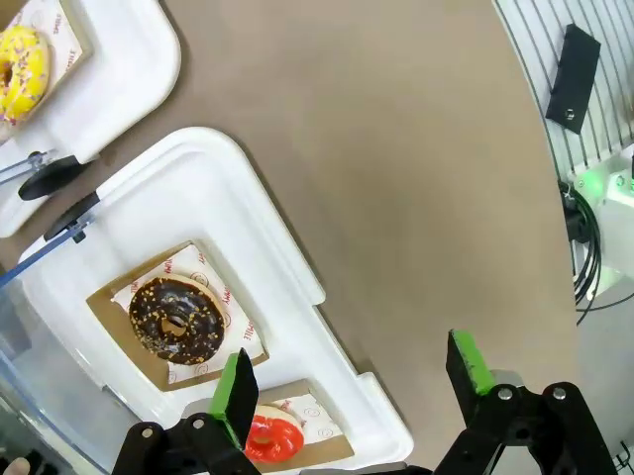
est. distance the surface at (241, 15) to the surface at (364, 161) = 12.9 centimetres
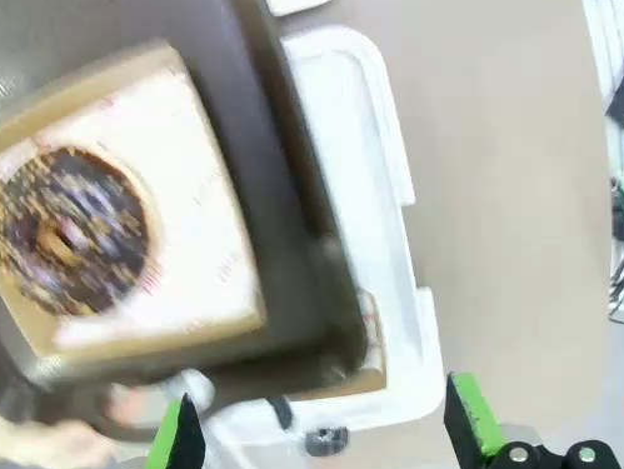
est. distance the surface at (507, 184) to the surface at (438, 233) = 9.8 centimetres
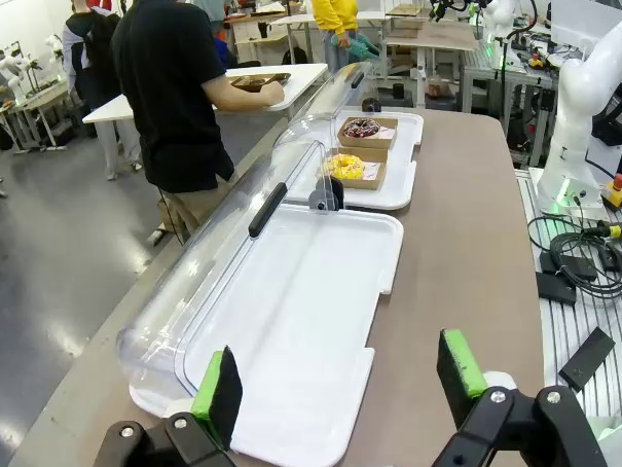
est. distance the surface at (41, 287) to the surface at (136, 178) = 112.1 centimetres
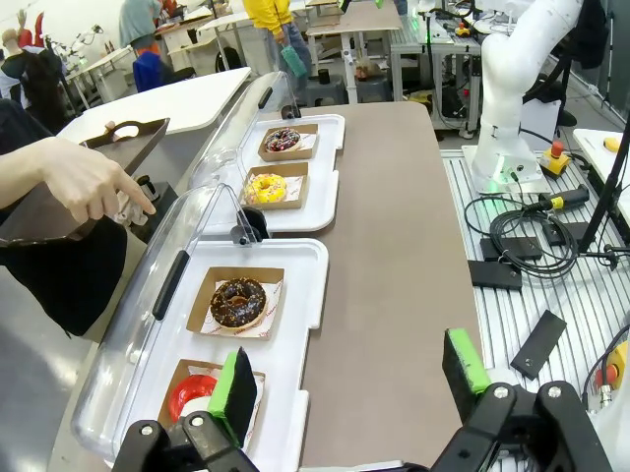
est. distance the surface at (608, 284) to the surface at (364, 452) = 71.9 centimetres
